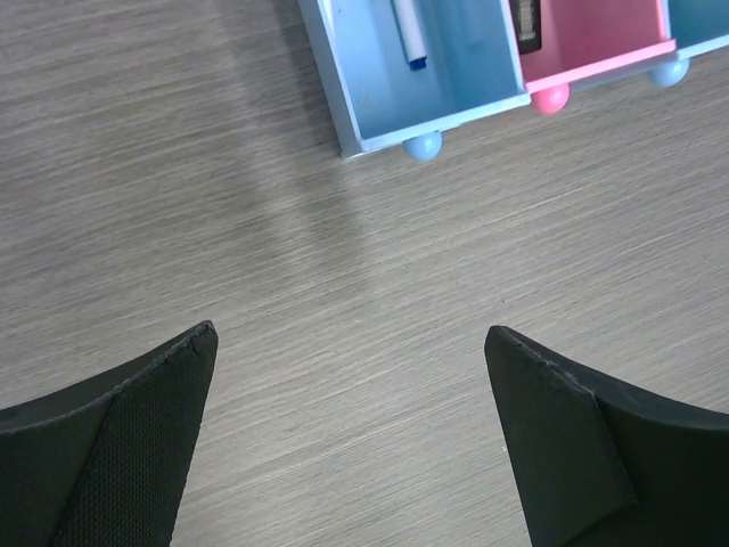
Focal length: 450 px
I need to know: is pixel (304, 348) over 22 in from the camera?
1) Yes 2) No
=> 2) No
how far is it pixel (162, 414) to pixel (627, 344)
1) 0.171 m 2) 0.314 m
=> 2) 0.314 m
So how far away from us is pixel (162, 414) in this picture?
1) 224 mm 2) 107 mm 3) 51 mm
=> 2) 107 mm
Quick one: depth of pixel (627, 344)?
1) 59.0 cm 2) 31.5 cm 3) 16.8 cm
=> 2) 31.5 cm
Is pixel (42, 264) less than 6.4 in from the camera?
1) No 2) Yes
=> 1) No
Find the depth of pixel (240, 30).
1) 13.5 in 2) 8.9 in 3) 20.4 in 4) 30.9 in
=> 2) 8.9 in
